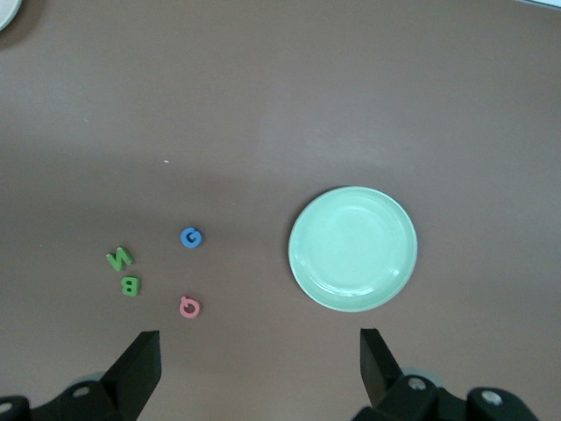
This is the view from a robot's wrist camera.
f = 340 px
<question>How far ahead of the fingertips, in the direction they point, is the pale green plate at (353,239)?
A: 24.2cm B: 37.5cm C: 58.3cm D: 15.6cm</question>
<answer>B</answer>
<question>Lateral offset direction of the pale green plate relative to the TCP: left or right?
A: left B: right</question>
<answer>B</answer>
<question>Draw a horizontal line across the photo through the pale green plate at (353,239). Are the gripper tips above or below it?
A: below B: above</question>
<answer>A</answer>
